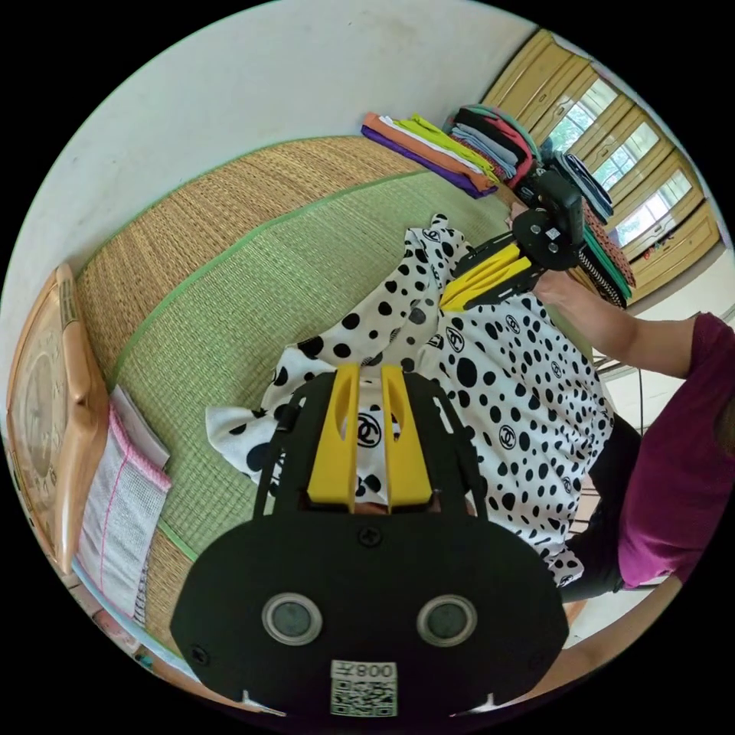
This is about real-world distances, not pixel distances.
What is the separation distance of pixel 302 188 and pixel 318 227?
0.12 metres

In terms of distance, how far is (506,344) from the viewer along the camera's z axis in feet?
1.08

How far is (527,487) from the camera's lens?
0.26m

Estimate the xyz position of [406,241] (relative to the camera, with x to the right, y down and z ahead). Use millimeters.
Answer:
(61, -218, 316)

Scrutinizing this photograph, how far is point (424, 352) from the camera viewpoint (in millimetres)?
265

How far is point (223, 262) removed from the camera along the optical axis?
224 millimetres

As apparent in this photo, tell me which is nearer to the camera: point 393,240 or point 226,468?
point 226,468

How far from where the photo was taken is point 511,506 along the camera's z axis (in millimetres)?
242

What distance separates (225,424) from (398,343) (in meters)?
0.21

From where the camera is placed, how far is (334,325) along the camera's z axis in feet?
0.82

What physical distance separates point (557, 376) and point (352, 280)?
17.90 inches

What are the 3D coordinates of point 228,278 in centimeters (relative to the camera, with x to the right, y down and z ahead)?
(-17.9, -12.0, 22.3)

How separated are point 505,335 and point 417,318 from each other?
0.18m

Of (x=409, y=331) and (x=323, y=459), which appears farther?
(x=409, y=331)

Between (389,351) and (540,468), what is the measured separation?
0.33 meters

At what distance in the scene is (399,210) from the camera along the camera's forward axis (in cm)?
35.3

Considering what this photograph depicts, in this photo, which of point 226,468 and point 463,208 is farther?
point 463,208

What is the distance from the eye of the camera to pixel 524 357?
33.8 centimetres

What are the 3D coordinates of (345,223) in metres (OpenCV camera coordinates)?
(-0.039, -0.242, 0.300)

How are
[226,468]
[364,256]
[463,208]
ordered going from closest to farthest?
1. [226,468]
2. [364,256]
3. [463,208]

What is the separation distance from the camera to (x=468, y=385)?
0.912 ft

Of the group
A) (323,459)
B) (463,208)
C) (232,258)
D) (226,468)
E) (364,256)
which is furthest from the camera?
(463,208)

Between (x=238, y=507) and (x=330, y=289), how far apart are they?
270mm
